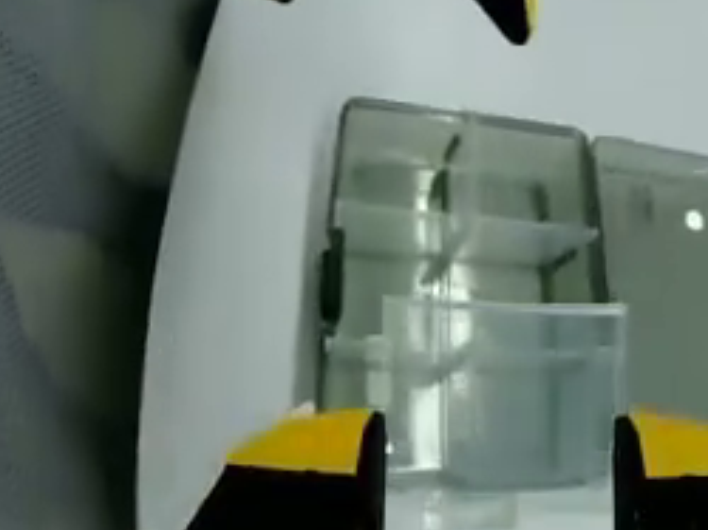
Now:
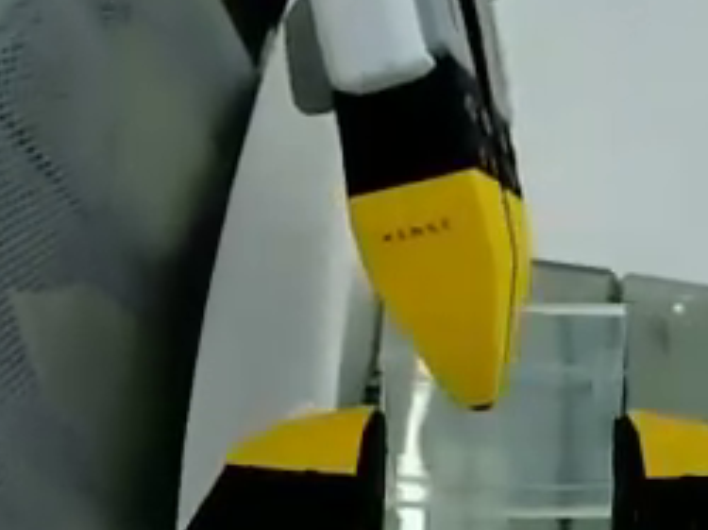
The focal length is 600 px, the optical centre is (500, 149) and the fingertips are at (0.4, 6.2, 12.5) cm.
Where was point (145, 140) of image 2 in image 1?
[109, 54]
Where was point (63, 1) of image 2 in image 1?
out of view
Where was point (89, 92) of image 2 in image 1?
[52, 0]
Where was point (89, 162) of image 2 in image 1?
[51, 70]
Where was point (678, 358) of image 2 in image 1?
[663, 230]
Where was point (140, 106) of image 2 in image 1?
[102, 11]
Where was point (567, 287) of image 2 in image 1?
[534, 157]
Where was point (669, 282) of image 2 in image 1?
[648, 147]
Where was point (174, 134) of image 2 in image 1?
[137, 43]
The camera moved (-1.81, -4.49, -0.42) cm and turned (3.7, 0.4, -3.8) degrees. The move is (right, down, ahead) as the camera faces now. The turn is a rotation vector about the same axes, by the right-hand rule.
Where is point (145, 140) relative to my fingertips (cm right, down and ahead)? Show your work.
Same point in image 1: (109, 54)
Lens distortion: too large to triangulate
Depth ≈ 25.1 cm
Right of the camera ≈ -16.9 cm
Down from the camera ≈ -0.4 cm
Offset = (right, down, depth) − fingertips = (-16.9, -0.4, 25.1) − (0.4, 6.2, 12.5) = (-17.3, -6.6, 12.6) cm
If I closed now, would that point be between the fingertips? no
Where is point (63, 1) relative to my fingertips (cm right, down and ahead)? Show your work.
Same point in image 1: out of view, so can't triangulate
Depth ≈ 18.7 cm
Right of the camera ≈ -17.3 cm
Down from the camera ≈ -5.9 cm
Offset = (right, down, depth) − fingertips = (-17.3, -5.9, 18.7) − (0.4, 6.2, 12.5) = (-17.7, -12.1, 6.2) cm
If I closed now, would that point be between the fingertips? no
